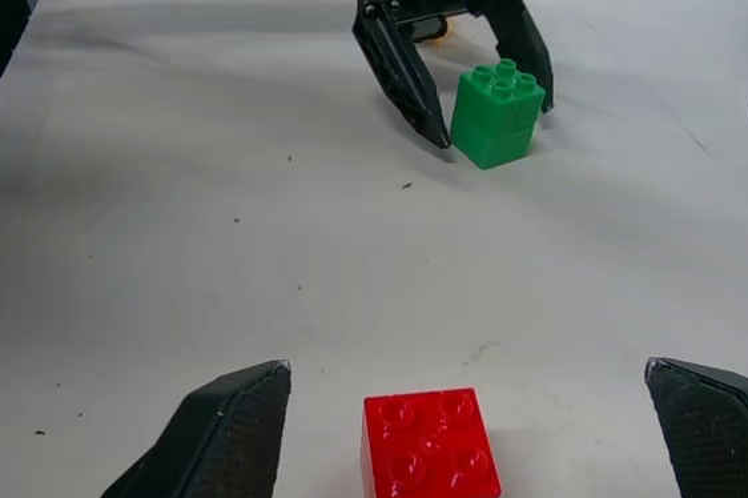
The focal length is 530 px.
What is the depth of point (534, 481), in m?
0.167
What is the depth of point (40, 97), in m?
0.270
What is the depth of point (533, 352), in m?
0.205
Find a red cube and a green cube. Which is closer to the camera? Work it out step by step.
Red cube: pixel (430, 466), depth ≈ 12.7 cm
Green cube: pixel (495, 117), depth ≈ 25.5 cm
Compare the depths: 12.7 < 25.5
Closer: red cube
